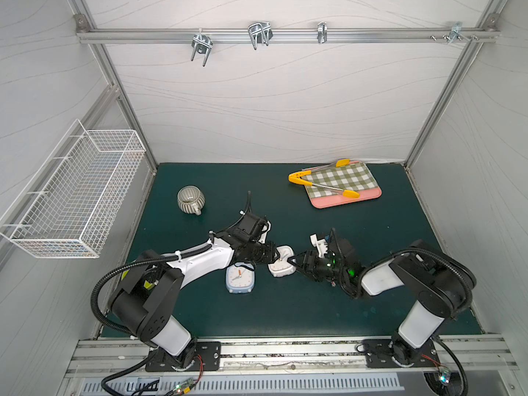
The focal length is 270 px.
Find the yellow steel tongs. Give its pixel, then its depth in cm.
(294, 177), 115.1 cm
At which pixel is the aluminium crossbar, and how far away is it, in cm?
(265, 33), 75.7 cm
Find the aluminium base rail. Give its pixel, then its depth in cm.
(466, 353), 77.2 cm
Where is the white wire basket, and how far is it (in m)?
(71, 204), 0.696 m
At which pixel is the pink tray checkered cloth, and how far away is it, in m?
(331, 185), 1.154 m
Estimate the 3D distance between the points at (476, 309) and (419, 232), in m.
0.293
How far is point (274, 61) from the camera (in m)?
0.915
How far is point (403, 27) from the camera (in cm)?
83.9
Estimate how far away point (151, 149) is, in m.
1.189
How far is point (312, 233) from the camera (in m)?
0.889
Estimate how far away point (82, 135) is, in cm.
75.8
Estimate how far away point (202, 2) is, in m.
0.773
